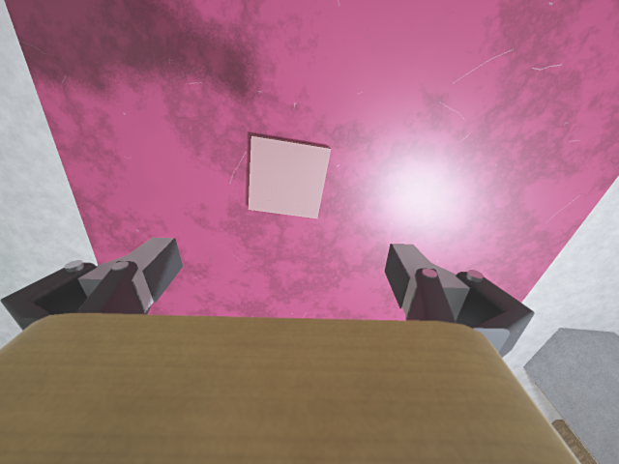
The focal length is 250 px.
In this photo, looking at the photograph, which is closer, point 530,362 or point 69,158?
point 69,158

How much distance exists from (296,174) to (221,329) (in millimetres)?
189

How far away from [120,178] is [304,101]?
0.181 m

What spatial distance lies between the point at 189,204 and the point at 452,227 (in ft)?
0.883

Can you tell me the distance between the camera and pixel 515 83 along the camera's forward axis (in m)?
0.197

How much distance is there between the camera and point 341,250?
274 millimetres

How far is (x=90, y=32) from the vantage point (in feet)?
0.580

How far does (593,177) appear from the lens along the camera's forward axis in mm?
237

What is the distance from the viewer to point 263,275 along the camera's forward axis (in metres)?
0.289

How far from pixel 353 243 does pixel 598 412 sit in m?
2.109

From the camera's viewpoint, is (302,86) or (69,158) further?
(69,158)

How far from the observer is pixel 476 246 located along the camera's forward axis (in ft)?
0.901

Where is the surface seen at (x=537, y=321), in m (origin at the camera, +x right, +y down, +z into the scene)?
(1.422, 0.559, 1.556)

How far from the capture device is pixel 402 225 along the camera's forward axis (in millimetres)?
260

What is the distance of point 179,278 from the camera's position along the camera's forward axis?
289 mm

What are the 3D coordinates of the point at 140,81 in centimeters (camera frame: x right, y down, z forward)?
(-13.0, -11.6, 19.2)

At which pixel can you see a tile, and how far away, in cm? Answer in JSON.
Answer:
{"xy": [286, 176], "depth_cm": 22.5}
